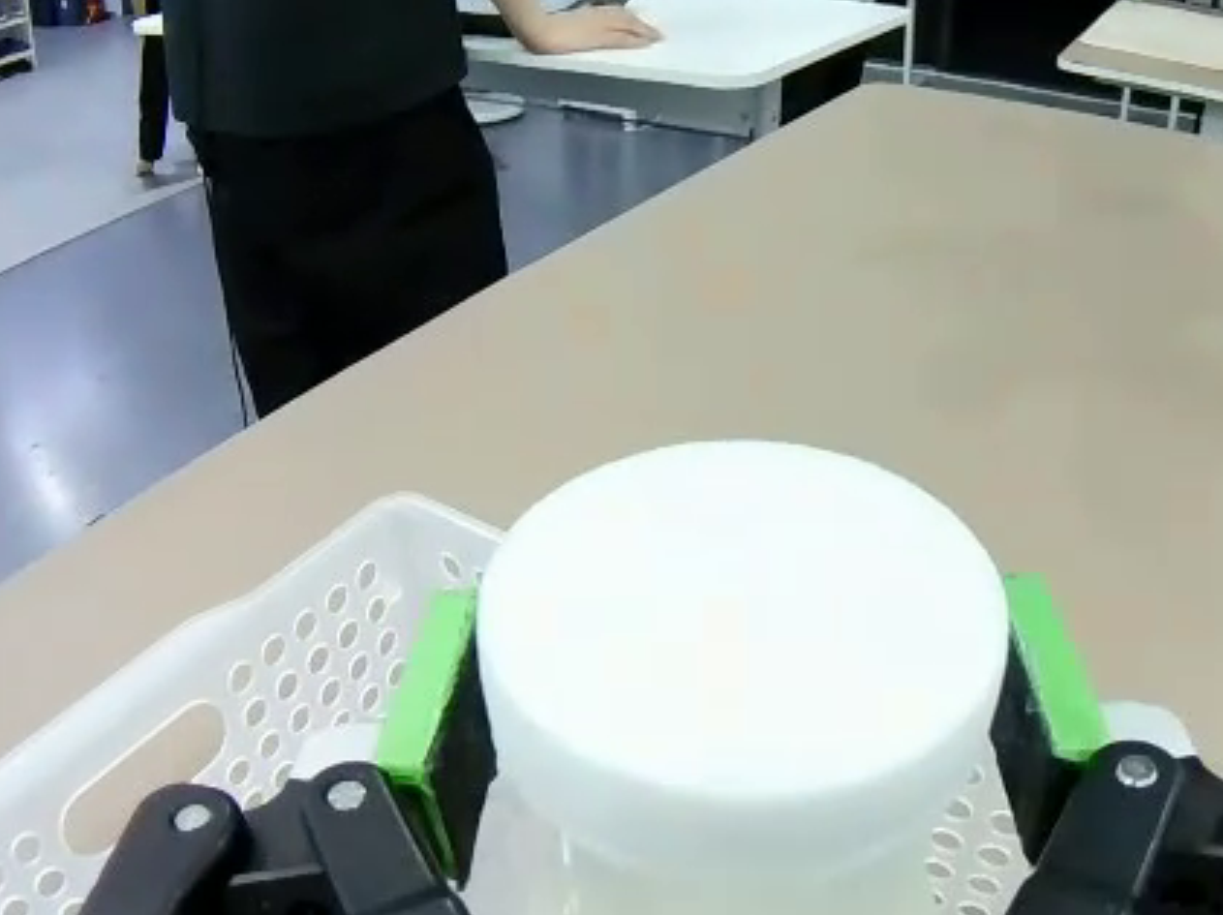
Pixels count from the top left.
Query: Compute the depth of the white cap at 745,637 in camera coordinates.
Result: 108 mm
Query: What's the grasp width for the white cap at 745,637?
Result: 55 mm
